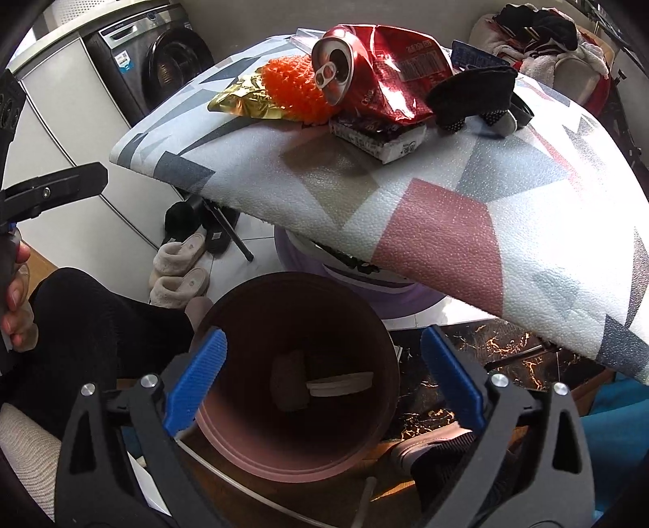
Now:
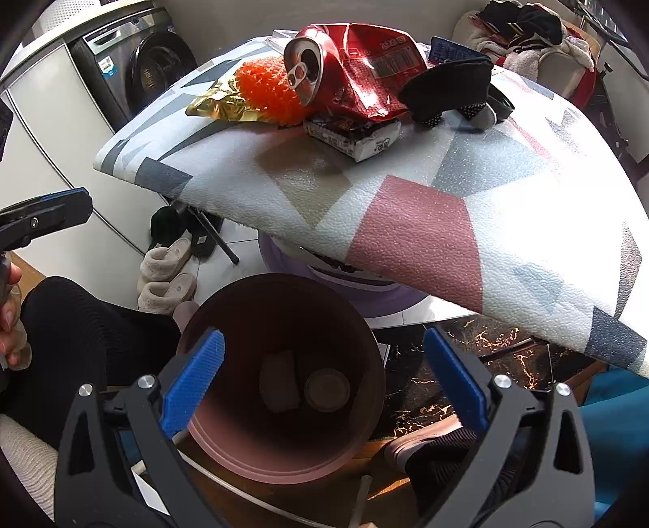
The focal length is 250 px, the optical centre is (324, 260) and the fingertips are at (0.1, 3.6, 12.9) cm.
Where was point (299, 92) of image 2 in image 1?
[326, 92]
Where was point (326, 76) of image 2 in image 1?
[356, 77]
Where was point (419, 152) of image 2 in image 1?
[443, 156]
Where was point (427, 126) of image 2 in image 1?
[450, 130]
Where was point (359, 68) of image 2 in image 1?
[386, 70]
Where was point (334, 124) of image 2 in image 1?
[360, 125]
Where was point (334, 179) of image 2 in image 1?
[361, 180]
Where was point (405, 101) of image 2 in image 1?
[431, 105]
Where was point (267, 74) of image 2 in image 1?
[294, 72]
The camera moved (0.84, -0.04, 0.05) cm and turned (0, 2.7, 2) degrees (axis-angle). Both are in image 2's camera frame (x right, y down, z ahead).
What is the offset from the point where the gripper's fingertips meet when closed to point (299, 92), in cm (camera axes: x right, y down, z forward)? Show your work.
Same point in image 1: (326, 92)
Lens distortion: too large to triangulate
Depth ≈ 14.6 cm
Right of the camera ≈ -1.8 cm
Down from the camera ≈ -11.8 cm
From the fingertips = (right, down, depth) − fingertips = (-1.8, -11.8, 14.6) − (0.1, 3.6, 12.9) = (-1.9, -15.4, 1.7) cm
Between the fingers? no
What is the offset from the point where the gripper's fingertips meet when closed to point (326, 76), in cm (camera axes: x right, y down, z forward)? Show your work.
Same point in image 1: (356, 77)
Lens distortion: too large to triangulate
Depth ≈ 12.2 cm
Right of the camera ≈ 0.1 cm
Down from the camera ≈ -11.2 cm
From the fingertips = (right, down, depth) − fingertips = (0.1, -11.2, 12.2) − (0.1, 3.6, 12.9) = (0.0, -14.8, -0.7) cm
Between the fingers? no
